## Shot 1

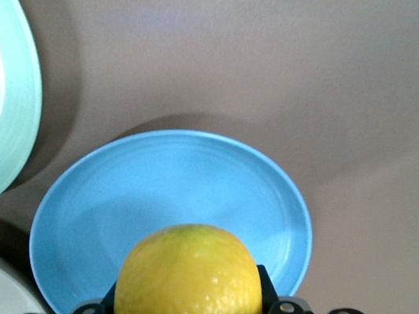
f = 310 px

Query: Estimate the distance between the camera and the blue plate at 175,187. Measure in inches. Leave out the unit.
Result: 8.5
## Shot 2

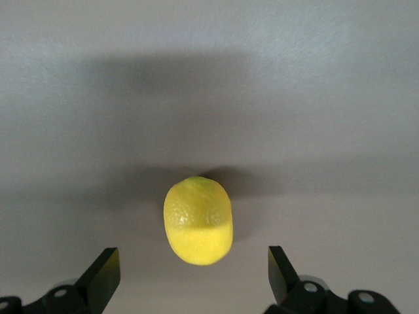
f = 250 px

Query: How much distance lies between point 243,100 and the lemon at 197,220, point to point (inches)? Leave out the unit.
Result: 4.4
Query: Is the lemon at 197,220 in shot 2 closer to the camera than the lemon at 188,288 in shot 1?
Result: no
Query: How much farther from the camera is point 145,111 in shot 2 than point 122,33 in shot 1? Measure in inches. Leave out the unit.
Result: 1.8
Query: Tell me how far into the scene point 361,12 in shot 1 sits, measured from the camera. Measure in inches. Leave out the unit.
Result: 7.6
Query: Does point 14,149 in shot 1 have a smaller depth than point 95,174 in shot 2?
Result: yes
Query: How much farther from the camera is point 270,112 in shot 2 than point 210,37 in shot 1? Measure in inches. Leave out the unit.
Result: 1.4
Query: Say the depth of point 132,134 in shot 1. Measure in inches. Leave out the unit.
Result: 8.3
